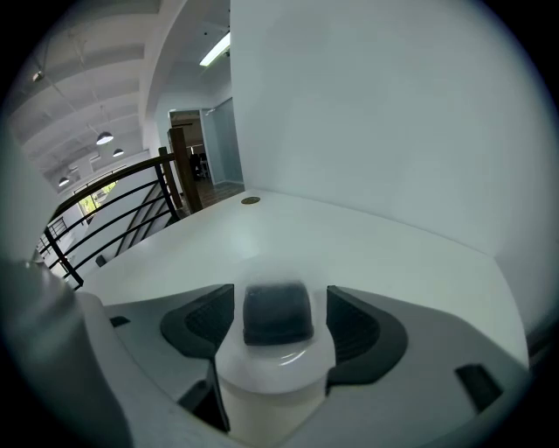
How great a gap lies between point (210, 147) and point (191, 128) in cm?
125.0

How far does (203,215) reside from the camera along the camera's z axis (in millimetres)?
350

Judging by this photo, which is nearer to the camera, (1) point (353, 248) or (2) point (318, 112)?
(1) point (353, 248)

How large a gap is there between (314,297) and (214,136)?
531.9 cm

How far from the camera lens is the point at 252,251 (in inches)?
8.58

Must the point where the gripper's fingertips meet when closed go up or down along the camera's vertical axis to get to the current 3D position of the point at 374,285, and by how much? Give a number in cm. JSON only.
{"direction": "down", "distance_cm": 3.2}

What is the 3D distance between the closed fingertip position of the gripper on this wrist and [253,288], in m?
0.062

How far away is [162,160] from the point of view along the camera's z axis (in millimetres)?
1067

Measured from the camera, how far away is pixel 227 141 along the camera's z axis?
3636 mm

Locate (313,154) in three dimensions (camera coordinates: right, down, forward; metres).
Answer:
(0.092, -0.181, 0.321)

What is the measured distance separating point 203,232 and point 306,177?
31.1 cm

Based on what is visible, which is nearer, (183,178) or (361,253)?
(361,253)

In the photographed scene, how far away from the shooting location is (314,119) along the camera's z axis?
0.894 ft

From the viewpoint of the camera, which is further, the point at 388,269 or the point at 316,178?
the point at 316,178

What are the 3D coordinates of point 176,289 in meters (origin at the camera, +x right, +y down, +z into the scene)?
(-0.151, 0.099, 0.153)

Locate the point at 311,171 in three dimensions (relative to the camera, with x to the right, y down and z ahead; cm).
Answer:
(9.2, -14.4, 34.8)

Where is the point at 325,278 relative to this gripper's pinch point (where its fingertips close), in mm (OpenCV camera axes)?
(69, 22, 55)

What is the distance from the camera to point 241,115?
396 millimetres

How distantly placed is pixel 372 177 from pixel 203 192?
453.5cm

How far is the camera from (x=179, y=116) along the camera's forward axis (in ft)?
10.067

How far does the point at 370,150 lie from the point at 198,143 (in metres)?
5.913

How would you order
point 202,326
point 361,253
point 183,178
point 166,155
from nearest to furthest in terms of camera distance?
point 202,326 < point 361,253 < point 166,155 < point 183,178

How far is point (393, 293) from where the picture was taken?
0.127 meters

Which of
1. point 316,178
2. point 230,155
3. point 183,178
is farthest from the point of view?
point 230,155

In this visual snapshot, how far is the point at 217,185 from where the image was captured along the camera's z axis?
445.2 cm

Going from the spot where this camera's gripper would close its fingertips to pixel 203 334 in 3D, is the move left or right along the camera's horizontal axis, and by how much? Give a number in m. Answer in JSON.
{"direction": "left", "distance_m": 0.034}

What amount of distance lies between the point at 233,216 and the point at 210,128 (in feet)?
16.666
